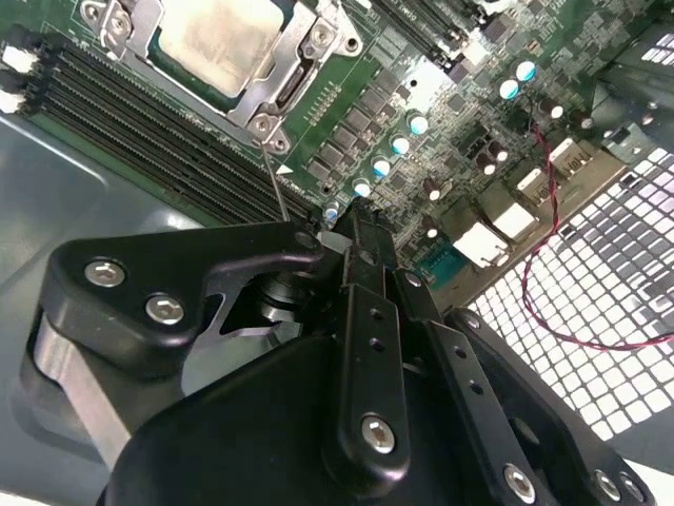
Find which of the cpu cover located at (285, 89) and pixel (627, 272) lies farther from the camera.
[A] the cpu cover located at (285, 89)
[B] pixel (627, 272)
A
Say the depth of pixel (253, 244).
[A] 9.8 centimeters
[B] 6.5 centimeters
A
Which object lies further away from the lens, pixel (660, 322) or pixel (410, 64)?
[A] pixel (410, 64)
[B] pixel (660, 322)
A
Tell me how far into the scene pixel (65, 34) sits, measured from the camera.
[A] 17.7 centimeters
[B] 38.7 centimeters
A
